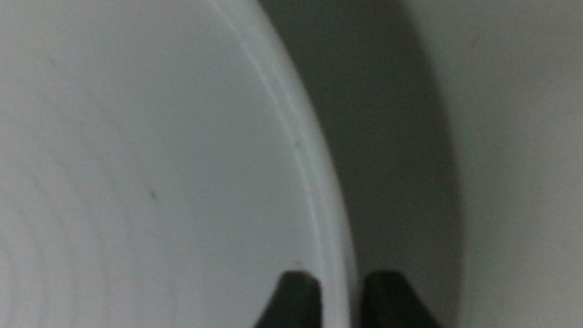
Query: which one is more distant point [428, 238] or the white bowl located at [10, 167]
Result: Of point [428, 238] and the white bowl located at [10, 167], the camera is farther from the white bowl located at [10, 167].
